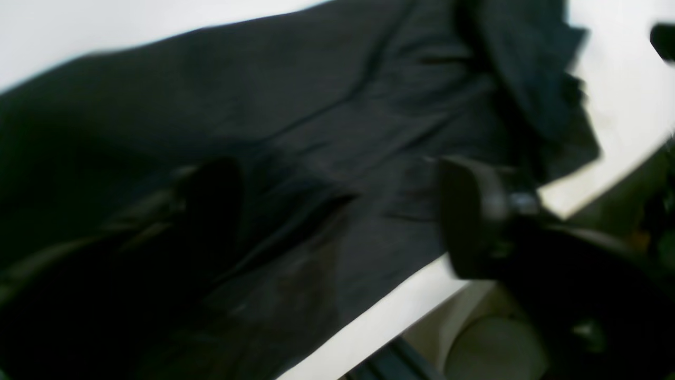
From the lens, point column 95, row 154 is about 5.6 in away.
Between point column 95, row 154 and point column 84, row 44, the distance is 2.0 in.
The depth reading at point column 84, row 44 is 5.2 in.
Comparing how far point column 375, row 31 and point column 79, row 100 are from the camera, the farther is point column 375, row 31.
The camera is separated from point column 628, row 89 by 14.2 in.
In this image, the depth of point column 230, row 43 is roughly 6.2 in.
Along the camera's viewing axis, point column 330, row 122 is 7.5 in out.
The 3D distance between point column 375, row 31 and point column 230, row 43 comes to 3.7 in.
